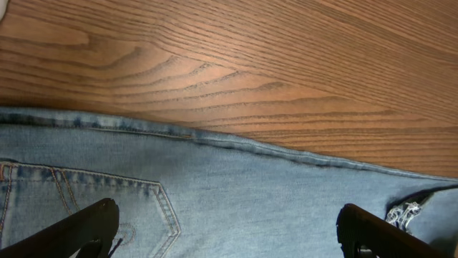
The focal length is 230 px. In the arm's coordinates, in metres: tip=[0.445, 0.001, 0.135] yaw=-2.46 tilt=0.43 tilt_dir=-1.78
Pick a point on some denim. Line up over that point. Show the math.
Denim: at (222, 196)
Spot straight below the gripper: (179, 137)
Offset right in the image ≈ 0.044 m
Offset up in the image ≈ -0.069 m
Image right, in the arm's axes = (cos(yaw), sin(yaw)) = (cos(-2.46), sin(-2.46)) = (-0.777, -0.630)
Image up, in the arm's axes = (-sin(yaw), cos(yaw)) = (0.630, -0.777)
Move = offset right × image right + offset up × image up = 0.044 × (-0.777, -0.630) + (-0.069) × (0.630, -0.777) = (-0.078, 0.026) m
Goal = tip + move = (0.445, 0.001) + (-0.078, 0.026) = (0.367, 0.027) m
Length of the move = √((-0.078)² + 0.026²) = 0.082 m
Lined up already (within 0.02 m)? 0.082 ≥ 0.02, so no
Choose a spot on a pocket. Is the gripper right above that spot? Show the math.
Pocket: at (45, 192)
Spot straight below the gripper: (179, 137)
Offset right in the image ≈ -0.116 m
Offset up in the image ≈ -0.041 m
Image right, in the arm's axes = (cos(yaw), sin(yaw)) = (cos(-2.46), sin(-2.46)) = (-0.777, -0.630)
Image up, in the arm's axes = (-sin(yaw), cos(yaw)) = (0.630, -0.777)
Move = offset right × image right + offset up × image up = -0.116 × (-0.777, -0.630) + (-0.041) × (0.630, -0.777) = (0.064, 0.105) m
Goal = tip + move = (0.445, 0.001) + (0.064, 0.105) = (0.509, 0.106) m
Length of the move = √(0.064² + 0.105²) = 0.123 m
Lined up (within 0.02 m)? 0.123 ≥ 0.02, so no
